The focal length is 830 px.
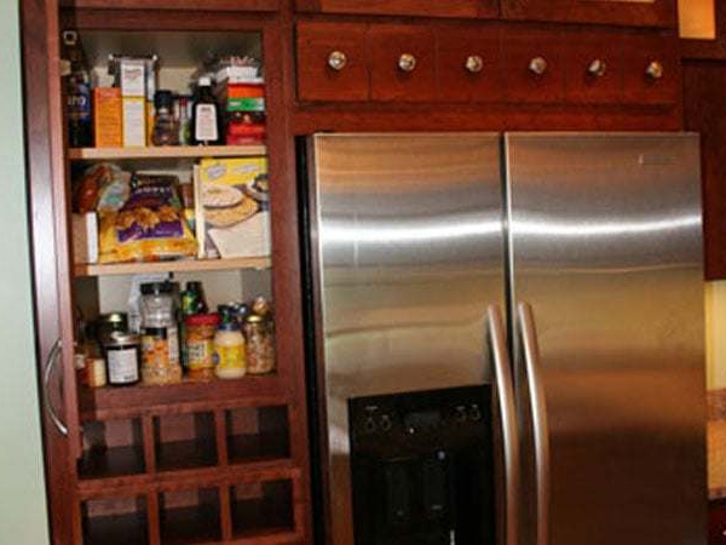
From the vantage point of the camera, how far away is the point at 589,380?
185cm

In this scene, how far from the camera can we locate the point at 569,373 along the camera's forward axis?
1827mm

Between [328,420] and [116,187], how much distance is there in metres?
0.71

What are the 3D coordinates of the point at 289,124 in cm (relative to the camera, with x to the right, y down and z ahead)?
(-16, -32, 179)

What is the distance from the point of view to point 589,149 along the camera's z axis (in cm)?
182

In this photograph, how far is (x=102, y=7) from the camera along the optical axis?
1.68m

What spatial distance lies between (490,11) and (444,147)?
1.25 feet

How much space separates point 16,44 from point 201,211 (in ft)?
1.70

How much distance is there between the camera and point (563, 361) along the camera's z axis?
5.98 ft

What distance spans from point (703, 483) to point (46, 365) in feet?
4.92

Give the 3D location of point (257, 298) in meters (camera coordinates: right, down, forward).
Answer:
(-0.25, 0.06, 1.98)

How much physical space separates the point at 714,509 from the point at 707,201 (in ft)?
2.70

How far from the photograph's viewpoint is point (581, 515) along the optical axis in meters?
1.85

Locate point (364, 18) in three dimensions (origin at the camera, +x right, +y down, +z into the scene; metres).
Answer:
(0.00, -0.56, 1.82)

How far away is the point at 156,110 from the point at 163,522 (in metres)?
0.94

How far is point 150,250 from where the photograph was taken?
1.82 m

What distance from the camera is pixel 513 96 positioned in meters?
1.91

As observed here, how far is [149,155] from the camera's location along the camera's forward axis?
1762 mm
